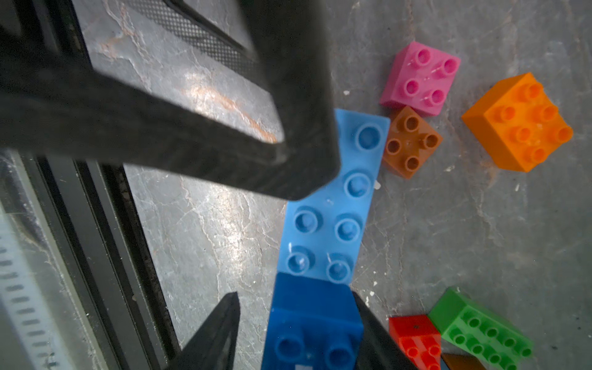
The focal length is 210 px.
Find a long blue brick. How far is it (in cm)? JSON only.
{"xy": [325, 219], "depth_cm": 8.0}
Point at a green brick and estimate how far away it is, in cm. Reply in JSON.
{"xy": [479, 332], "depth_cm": 15.7}
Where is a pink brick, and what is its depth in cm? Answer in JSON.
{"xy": [424, 68], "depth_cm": 12.2}
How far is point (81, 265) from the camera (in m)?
0.17
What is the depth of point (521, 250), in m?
0.16
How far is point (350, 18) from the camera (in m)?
0.14
